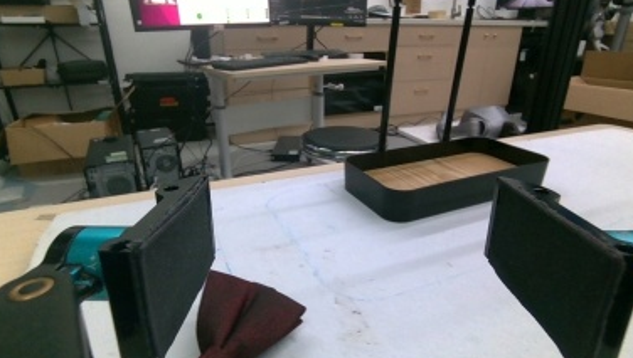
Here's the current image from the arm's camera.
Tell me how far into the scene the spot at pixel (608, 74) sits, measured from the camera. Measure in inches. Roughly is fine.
79 inches
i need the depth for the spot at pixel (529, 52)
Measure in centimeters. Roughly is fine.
333 centimeters
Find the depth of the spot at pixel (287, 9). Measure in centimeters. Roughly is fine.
175 centimeters
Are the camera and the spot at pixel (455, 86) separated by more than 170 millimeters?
yep
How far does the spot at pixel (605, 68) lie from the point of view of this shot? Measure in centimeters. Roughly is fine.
202 centimeters
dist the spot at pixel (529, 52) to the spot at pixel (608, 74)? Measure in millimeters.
1490 millimeters
